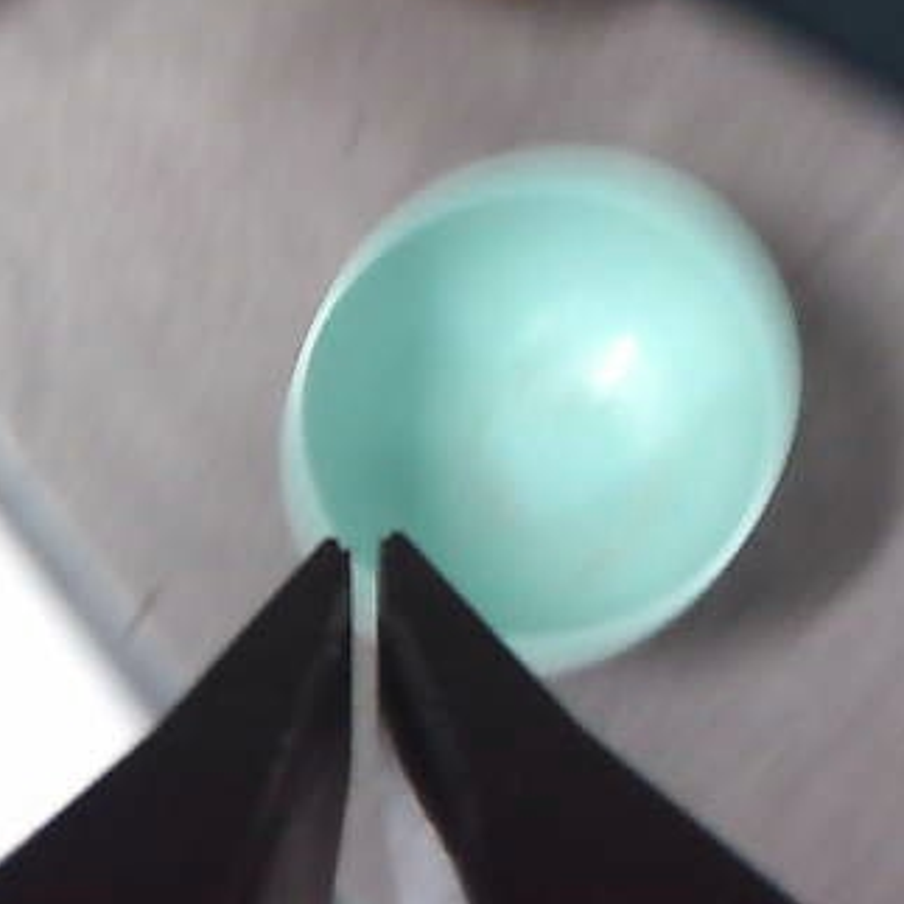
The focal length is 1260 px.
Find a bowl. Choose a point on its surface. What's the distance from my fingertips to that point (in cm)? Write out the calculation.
Where the fingertips would meet: pixel (368, 579), depth ≈ 12.3 cm
Bowl: pixel (549, 370), depth ≈ 35.2 cm
Forward = object depth − fingertip depth = 35.2 − 12.3 = 22.9 cm
Right of the fingertips ≈ 5.3 cm
Down from the fingertips ≈ -0.3 cm
Distance = √(forward² + right² + down²) = √(22.9² + 5.3² + (-0.3)²) = 23.5 cm
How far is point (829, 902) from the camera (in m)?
0.280
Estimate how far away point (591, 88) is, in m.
0.389
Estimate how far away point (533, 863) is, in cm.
7.0
